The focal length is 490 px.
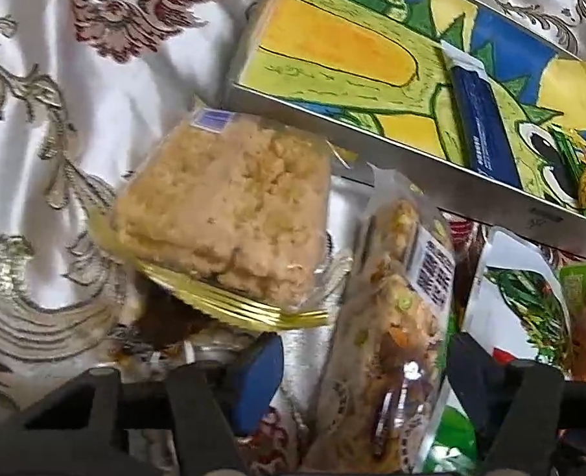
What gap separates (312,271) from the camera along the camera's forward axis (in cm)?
16.8

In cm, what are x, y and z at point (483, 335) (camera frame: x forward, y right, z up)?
(18.4, 7.7, -4.1)

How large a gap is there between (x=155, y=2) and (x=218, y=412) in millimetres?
268

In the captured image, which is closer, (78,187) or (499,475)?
(499,475)

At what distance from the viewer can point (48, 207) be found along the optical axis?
156mm

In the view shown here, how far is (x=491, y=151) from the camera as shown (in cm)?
28.9

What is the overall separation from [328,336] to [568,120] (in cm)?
34.2

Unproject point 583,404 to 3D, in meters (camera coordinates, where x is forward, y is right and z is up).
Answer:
(0.080, 0.057, -0.035)

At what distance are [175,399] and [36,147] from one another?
0.406 feet

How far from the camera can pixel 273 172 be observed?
7.37 inches

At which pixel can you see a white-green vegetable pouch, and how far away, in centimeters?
[525, 296], 20.3 centimeters

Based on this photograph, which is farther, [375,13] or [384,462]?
[375,13]

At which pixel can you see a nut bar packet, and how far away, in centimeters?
(395, 315), 16.6 centimeters

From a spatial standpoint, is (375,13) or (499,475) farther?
(375,13)

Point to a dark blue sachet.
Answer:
(483, 127)

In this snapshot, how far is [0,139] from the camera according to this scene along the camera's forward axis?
0.154 m

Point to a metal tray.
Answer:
(492, 221)

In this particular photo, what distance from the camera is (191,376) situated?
9.5 centimetres

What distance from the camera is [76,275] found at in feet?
0.495

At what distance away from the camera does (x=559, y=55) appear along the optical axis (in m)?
0.403

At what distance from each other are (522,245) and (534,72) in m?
0.268
